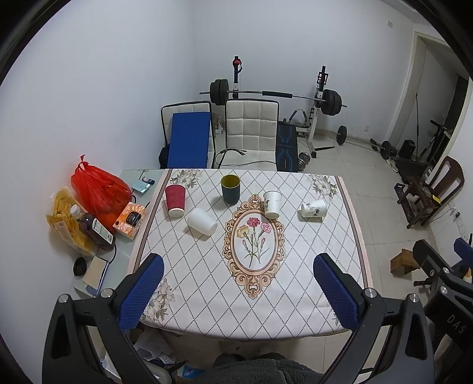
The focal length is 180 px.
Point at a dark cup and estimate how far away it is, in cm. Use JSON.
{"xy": [230, 189], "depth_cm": 64.7}
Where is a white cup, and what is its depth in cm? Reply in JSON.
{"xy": [272, 204], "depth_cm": 64.7}
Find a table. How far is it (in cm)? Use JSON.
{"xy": [265, 319], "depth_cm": 44.7}
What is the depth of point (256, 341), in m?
0.42
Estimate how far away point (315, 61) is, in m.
1.58
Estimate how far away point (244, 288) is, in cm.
51.3
